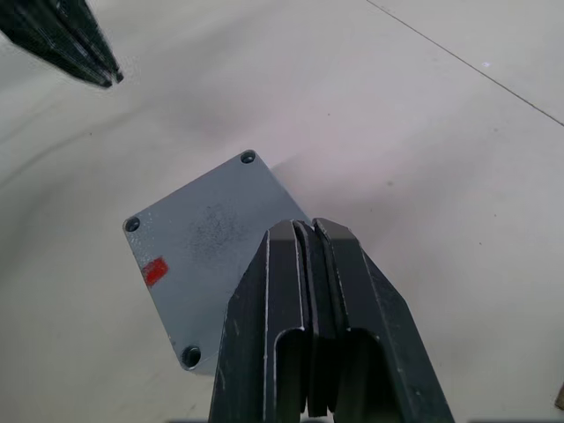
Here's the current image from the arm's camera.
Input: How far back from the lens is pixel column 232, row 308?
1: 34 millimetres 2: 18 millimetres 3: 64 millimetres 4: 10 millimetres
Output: 3
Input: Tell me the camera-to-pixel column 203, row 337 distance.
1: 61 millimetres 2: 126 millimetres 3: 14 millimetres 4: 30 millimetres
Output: 2
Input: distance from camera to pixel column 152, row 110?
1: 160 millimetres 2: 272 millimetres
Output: 2
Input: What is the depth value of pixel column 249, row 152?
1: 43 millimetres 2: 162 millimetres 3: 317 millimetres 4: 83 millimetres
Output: 2
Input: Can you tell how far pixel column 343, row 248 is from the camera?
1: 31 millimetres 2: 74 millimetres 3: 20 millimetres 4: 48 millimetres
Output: 2
